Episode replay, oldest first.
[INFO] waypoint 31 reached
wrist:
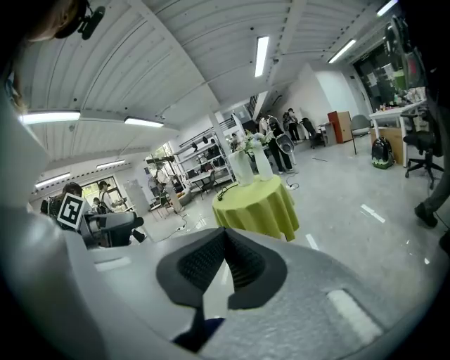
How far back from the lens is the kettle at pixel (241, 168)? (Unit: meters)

0.72 meters

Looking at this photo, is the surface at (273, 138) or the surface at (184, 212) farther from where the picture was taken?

the surface at (184, 212)

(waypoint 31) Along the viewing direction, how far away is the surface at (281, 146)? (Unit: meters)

1.98 meters

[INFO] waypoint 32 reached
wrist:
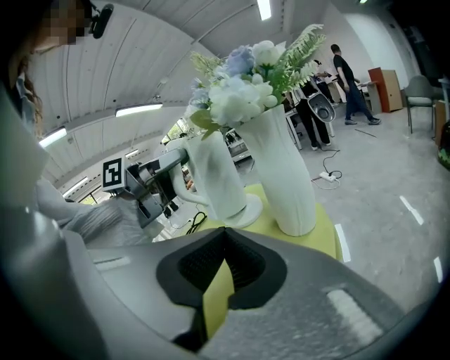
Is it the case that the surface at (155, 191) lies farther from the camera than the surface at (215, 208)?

no

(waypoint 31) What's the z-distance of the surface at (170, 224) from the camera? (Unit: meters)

2.26 meters

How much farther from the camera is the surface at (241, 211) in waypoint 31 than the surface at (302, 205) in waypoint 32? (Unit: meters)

0.35 meters

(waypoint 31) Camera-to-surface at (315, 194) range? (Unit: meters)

1.16 meters

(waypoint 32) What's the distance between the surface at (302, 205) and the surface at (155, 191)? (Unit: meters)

0.28 meters

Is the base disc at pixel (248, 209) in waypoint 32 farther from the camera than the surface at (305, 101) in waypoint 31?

no

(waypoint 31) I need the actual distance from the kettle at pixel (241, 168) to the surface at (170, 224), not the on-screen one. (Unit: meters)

2.43 meters

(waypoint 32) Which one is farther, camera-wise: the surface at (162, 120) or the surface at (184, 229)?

the surface at (162, 120)

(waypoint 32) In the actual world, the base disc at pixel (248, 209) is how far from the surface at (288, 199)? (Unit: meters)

0.15 meters

